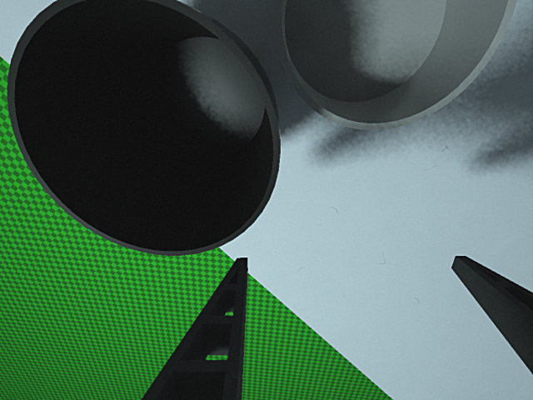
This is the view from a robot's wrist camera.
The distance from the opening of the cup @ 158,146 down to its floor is 8 centimeters.
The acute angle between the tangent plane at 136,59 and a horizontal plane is 81°.
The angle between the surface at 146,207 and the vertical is 4°.
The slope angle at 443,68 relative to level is 89°.
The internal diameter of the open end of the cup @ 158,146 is 8 centimeters.
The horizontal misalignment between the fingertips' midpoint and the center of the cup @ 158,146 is 9 centimeters.
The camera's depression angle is 61°.
